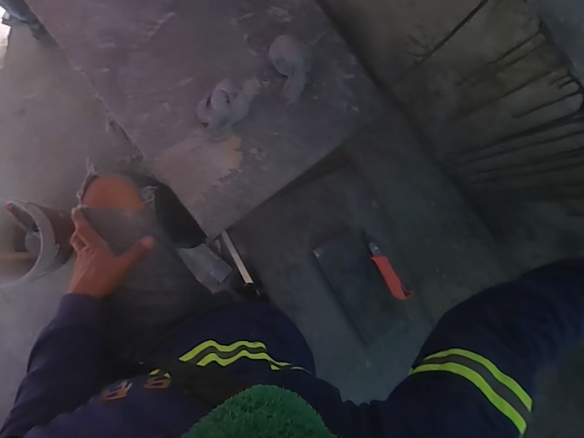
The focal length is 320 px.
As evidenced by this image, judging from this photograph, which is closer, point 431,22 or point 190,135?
point 431,22

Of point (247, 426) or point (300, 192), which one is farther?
point (300, 192)

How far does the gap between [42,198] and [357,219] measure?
1.363m

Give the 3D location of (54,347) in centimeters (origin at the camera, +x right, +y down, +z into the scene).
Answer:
(-32.9, 17.7, 44.4)

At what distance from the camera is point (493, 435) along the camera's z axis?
0.302 m

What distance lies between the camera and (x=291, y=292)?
2.314 ft

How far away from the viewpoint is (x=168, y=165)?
0.660 m

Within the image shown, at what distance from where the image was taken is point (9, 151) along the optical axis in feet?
4.369

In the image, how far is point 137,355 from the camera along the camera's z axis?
1.572 ft

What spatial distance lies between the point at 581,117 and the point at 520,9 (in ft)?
0.520

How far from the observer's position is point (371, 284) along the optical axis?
27.53 inches

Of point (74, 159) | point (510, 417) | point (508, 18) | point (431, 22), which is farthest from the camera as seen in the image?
point (74, 159)

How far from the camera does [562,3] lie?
383 millimetres

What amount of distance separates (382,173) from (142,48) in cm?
57.4

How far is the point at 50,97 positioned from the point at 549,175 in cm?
168.0

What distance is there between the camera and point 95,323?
0.487 meters

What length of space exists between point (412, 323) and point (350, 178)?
35.6cm

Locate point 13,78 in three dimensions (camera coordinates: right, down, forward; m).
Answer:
(-1.153, -0.582, 1.328)

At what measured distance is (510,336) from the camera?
419mm

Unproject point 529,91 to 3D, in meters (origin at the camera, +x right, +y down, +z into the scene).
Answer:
(0.335, -0.180, 0.453)

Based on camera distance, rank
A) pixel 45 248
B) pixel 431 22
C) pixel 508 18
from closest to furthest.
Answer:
pixel 508 18 → pixel 431 22 → pixel 45 248

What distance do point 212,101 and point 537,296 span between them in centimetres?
62.1

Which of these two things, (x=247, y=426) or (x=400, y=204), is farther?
(x=400, y=204)
